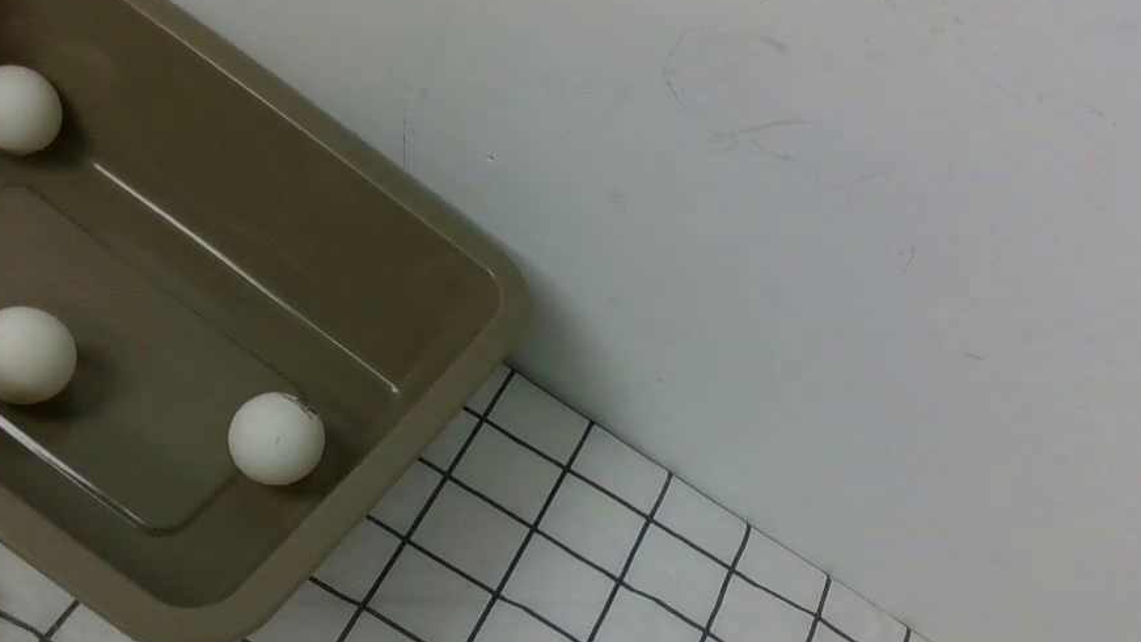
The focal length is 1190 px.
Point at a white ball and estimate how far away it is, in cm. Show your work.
Location: (275, 434)
Edges: (238, 410), (312, 469)
Apparent span = sqrt((312 - 238)^2 + (469 - 410)^2) = 95 px
True span ≈ 3.9 cm
Distance from the camera = focal length * true span / apparent span = 1190 * 3.9 / 95 = 48.9 cm
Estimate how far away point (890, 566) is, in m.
0.576
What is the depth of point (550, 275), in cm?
54.6
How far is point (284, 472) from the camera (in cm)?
49.9
